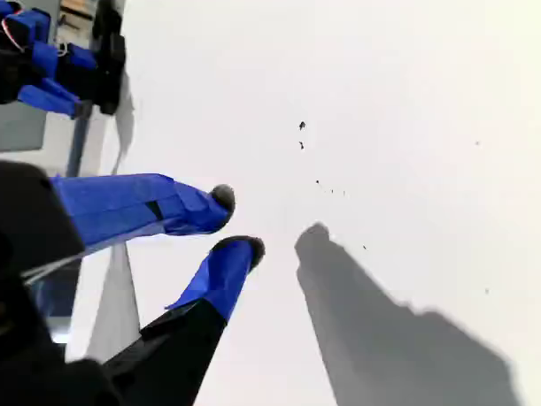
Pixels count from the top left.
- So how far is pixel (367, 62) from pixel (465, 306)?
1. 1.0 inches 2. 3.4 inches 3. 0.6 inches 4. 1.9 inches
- 2
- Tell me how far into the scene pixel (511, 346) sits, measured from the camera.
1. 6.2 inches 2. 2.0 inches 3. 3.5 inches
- 3
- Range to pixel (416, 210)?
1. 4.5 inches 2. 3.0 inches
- 1
